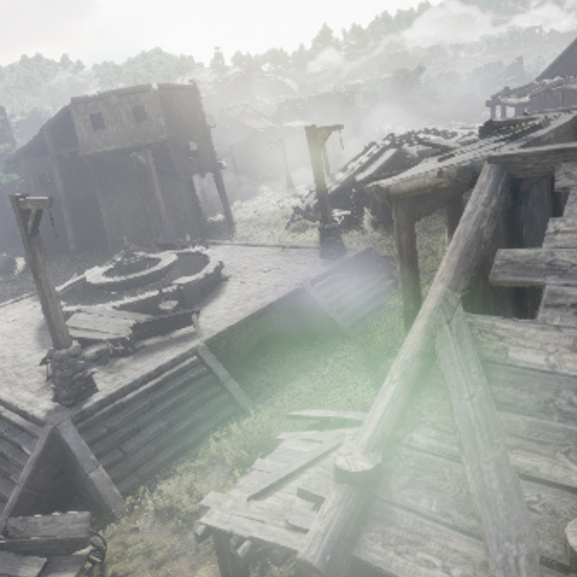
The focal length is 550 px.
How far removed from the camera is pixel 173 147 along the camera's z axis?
33.6 metres

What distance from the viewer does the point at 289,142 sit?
7161 centimetres

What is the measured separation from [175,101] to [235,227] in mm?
8824

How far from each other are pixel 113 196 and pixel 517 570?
107 ft

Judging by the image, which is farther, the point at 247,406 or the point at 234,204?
the point at 234,204

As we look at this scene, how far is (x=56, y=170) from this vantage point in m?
33.2

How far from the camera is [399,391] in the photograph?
6.88 meters

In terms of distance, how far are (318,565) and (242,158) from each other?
53.5 metres

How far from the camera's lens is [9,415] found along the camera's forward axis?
13709mm

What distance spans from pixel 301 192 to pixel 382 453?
4332 cm

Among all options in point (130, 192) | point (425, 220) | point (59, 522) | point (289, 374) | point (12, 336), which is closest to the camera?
point (59, 522)

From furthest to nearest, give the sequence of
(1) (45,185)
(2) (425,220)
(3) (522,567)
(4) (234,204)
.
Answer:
(4) (234,204) > (1) (45,185) > (2) (425,220) > (3) (522,567)

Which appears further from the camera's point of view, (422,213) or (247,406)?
(247,406)

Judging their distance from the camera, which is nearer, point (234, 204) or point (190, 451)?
point (190, 451)

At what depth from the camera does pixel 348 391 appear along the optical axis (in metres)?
14.2

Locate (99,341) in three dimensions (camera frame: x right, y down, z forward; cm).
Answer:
(-503, 128, 1546)

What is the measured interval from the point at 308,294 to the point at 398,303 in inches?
127

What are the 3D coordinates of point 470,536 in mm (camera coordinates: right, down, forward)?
(1744, 2298, 5526)

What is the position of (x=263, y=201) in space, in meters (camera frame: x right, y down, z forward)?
(-2.11, -7.84, 47.65)

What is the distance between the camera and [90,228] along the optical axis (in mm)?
41704

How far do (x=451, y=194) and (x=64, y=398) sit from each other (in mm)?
9667

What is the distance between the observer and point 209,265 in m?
19.5

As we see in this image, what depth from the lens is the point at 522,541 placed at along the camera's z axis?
5210 mm
